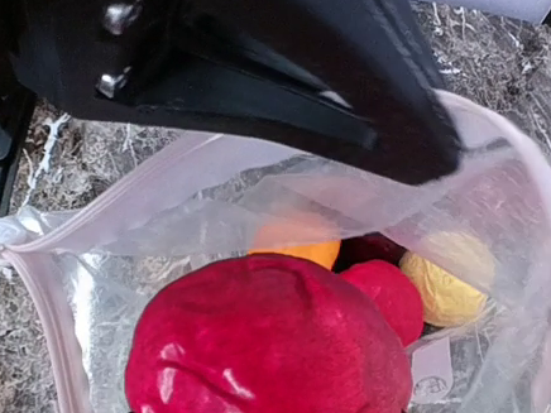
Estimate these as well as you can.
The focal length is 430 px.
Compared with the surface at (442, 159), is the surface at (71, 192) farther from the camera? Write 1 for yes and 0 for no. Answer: 1
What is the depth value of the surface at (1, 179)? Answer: 363 millimetres
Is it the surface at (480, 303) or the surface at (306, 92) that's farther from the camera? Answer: the surface at (480, 303)
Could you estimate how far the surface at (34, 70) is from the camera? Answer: 68 millimetres
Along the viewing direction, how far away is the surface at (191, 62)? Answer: 82 millimetres
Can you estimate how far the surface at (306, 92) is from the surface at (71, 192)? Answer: 342 millimetres
